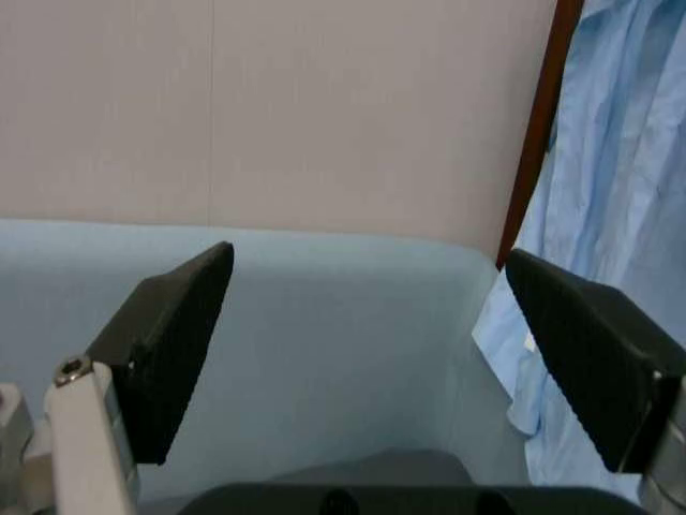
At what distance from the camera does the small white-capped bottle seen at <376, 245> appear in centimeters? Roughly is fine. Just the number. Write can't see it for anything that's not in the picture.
can't see it
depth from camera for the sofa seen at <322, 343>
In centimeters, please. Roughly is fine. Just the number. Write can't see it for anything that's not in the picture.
74
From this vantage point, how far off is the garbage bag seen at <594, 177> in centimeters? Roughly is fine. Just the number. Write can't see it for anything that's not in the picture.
can't see it
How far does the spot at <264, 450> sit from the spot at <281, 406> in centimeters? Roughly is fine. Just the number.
9
